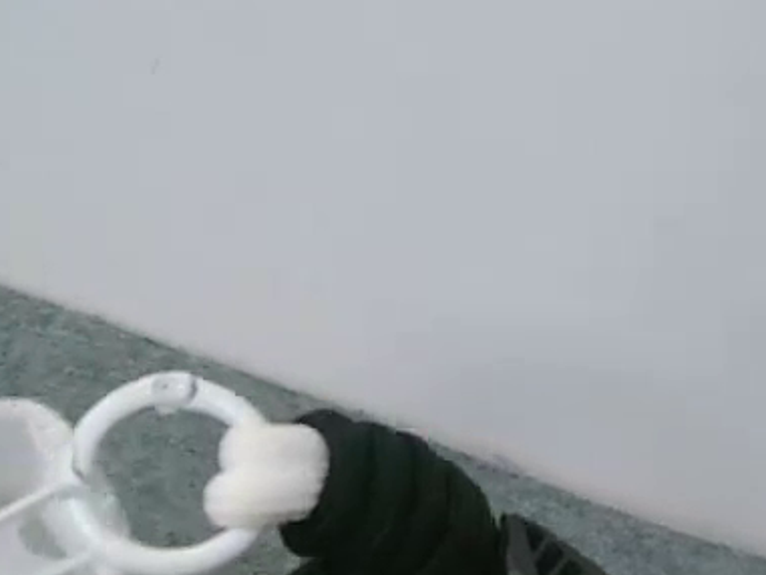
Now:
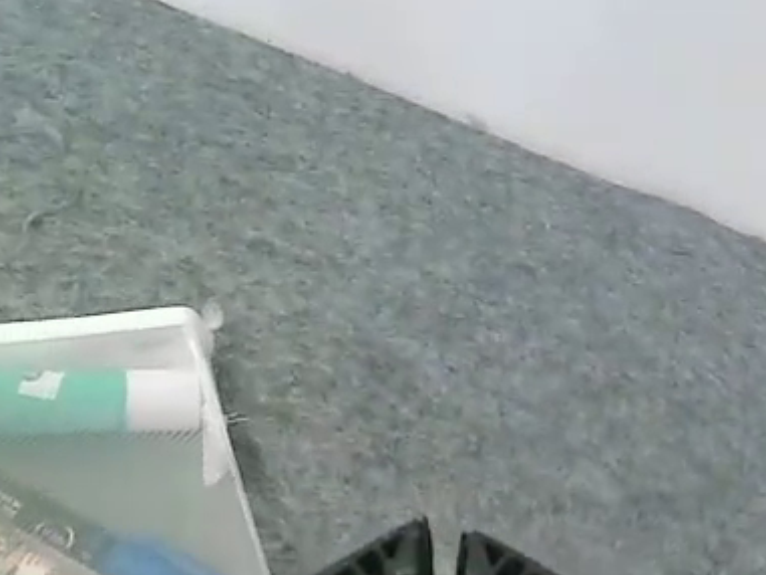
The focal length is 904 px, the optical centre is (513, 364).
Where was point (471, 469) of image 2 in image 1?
out of view
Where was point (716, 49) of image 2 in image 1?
[747, 379]
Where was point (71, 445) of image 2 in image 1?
out of view
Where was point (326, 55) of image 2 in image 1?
[295, 383]
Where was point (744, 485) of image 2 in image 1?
out of view
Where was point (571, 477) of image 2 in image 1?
out of view
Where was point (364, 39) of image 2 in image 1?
[337, 367]
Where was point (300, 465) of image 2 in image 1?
out of view
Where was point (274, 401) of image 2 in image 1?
out of view
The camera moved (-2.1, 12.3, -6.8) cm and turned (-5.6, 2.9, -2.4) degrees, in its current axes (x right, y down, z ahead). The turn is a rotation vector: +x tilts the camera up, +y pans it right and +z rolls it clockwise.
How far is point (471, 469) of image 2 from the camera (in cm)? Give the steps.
Match in image 1: out of view, so can't triangulate
Depth ≈ 32.6 cm
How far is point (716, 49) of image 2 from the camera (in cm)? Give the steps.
Match in image 1: (747, 379)
Lens distortion: small
Without the rotation = (747, 379) rotated by (5.6, -2.9, 2.4) degrees = (700, 300)
Shift in y = 300 - 49 = 251 px
Pixels from centre = 300 - 364 = -64 px
Depth = (focal length × move down - pixels from centre × move ahead) / shift = (904 × 12.3 - (-64) × (-6.8)) / 251 = (11119.2 - 435.2) / 251 = 10684 / 251 = 42.6 cm
